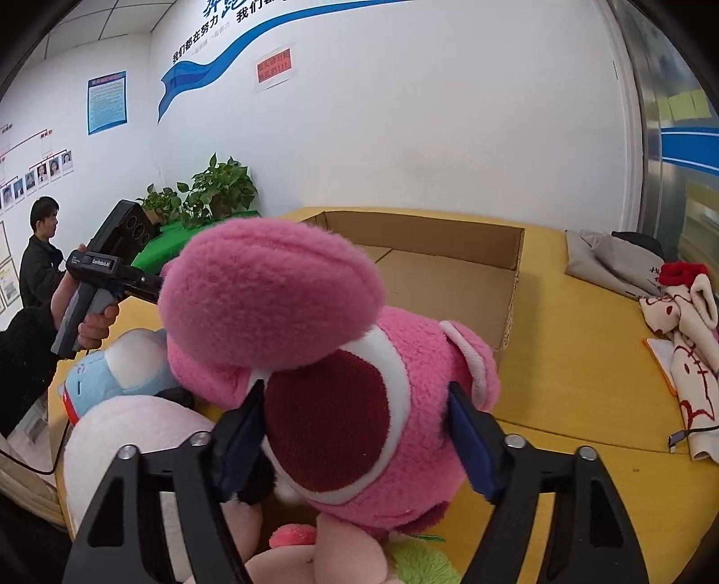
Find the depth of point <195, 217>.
Around 1.253 m
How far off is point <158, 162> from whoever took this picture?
Around 1.696 m
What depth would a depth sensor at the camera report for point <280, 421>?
Around 0.098 m
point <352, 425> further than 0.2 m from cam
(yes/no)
No
